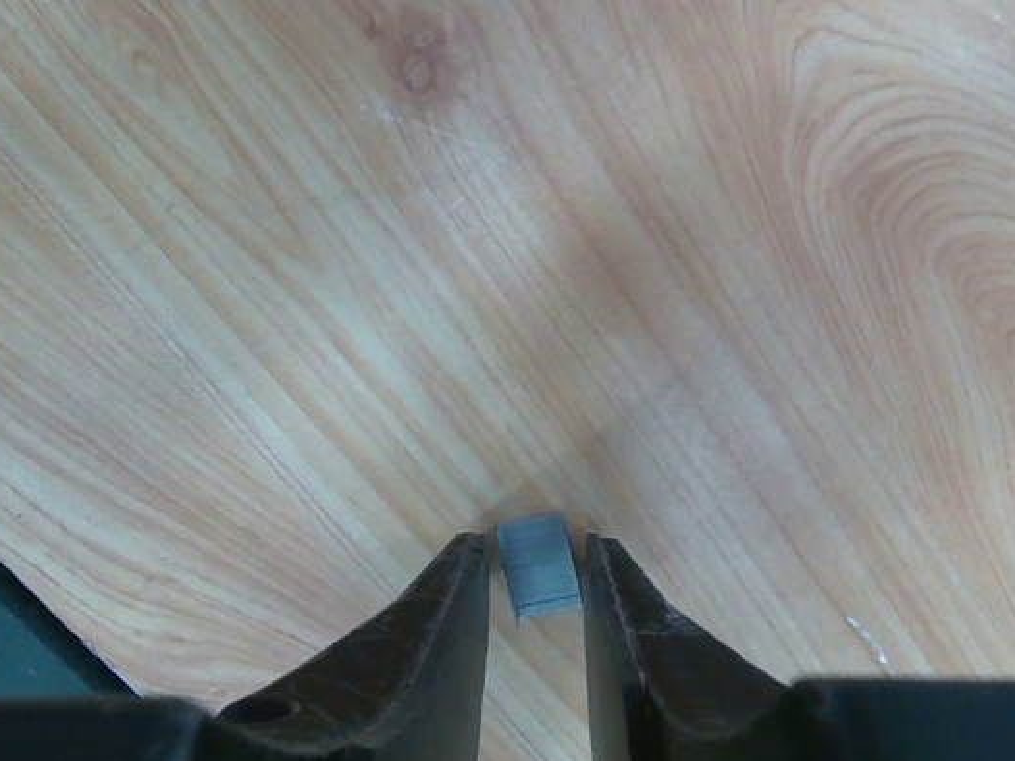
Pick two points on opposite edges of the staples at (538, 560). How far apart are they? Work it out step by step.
Real span ≈ 1.9 cm
Endpoints: (530, 516), (548, 613)
Apparent span = √((548 - 530)² + (613 - 516)²) = 99 px
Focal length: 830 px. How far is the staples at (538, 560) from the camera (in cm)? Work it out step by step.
Depth = focal length × real span / apparent span = 830 × 1.9 / 99 = 15.9 cm
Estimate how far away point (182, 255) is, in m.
0.138
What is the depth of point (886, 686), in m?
0.035
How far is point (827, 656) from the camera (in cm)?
15.9
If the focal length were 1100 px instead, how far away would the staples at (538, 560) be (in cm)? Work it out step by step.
Depth = focal length × real span / apparent span = 1100 × 1.9 / 99 = 21.1 cm
